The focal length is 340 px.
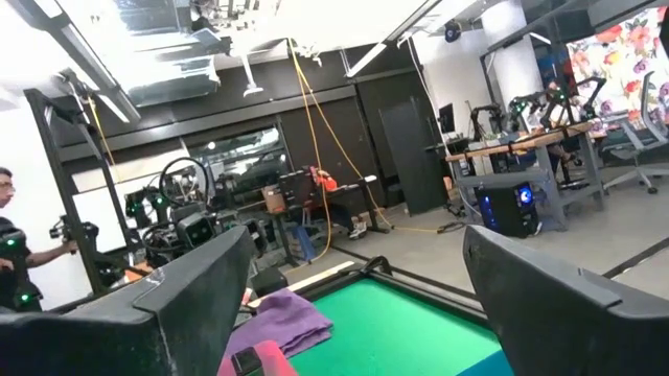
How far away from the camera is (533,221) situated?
10.352 ft

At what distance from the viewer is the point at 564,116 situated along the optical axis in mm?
3331

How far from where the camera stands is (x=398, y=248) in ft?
13.035

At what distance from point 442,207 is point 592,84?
7.728 ft

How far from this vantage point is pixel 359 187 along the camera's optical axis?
5171 millimetres

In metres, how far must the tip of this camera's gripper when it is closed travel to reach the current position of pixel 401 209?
5.611

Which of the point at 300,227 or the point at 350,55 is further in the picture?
the point at 350,55

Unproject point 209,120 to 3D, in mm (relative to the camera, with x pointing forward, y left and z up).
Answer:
(4740, 1718, 901)

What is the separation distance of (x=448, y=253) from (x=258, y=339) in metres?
3.003

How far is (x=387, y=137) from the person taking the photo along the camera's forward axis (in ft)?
16.654

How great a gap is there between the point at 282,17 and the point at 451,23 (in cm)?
278.7

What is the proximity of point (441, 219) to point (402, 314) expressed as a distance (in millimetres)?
4170

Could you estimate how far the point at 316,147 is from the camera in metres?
5.063

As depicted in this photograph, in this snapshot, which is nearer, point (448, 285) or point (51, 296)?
point (51, 296)

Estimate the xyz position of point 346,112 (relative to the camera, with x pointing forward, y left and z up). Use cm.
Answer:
(521.9, -20.5, 111.7)

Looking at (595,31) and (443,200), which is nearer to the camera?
(595,31)

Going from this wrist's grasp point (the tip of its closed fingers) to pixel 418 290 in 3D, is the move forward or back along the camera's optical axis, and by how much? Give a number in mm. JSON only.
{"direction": "forward", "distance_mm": 528}

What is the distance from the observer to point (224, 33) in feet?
11.765

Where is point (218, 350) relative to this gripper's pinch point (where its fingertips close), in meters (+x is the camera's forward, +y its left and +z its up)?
(-0.026, 0.039, -0.022)

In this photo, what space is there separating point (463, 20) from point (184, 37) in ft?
13.227

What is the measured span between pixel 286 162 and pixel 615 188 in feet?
13.136

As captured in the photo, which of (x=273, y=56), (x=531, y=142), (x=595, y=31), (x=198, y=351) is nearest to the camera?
(x=198, y=351)

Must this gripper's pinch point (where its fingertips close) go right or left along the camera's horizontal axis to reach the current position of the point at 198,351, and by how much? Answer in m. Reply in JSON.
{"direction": "left", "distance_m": 0.039}

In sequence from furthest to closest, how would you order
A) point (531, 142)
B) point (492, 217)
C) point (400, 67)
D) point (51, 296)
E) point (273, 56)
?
1. point (400, 67)
2. point (273, 56)
3. point (492, 217)
4. point (531, 142)
5. point (51, 296)

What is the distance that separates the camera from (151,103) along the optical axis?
172.86 inches

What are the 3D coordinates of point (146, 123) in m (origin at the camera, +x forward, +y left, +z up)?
(4.538, 2.490, 0.824)

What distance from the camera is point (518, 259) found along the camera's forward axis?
0.083 m
